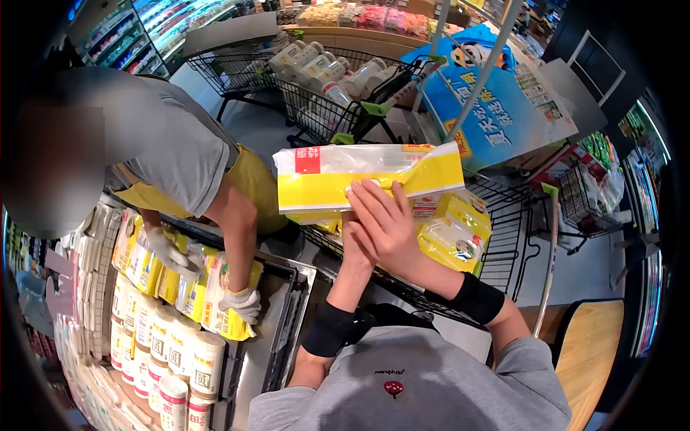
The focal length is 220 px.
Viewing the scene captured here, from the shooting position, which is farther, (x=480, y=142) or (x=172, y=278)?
(x=480, y=142)

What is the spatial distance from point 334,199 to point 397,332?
0.987 feet

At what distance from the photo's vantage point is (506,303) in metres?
0.264

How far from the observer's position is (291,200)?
27.2 cm

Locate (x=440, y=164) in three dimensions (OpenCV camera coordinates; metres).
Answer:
(0.126, -0.065, 0.250)

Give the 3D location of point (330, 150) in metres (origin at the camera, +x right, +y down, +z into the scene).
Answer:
(-0.012, -0.083, 0.271)

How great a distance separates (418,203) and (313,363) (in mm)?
311

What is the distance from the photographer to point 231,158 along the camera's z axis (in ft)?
1.629

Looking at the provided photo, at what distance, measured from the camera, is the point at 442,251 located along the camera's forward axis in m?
0.691

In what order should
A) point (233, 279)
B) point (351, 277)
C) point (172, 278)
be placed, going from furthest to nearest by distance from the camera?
point (172, 278) > point (233, 279) > point (351, 277)

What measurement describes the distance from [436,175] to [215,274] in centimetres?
63.4

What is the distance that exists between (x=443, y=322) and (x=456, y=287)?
1.125m

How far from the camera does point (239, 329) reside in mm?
525

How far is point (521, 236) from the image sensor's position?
56.7 cm

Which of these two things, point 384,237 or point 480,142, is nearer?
point 384,237

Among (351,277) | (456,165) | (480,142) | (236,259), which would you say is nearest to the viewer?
(456,165)

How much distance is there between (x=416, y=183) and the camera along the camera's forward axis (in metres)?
0.267

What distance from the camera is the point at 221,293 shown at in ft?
1.869

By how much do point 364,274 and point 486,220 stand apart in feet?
2.206

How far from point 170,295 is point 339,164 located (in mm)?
728

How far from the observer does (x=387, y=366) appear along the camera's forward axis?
238 millimetres

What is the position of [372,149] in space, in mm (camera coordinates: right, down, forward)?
(42, -85, 269)

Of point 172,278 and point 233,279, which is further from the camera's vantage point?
point 172,278
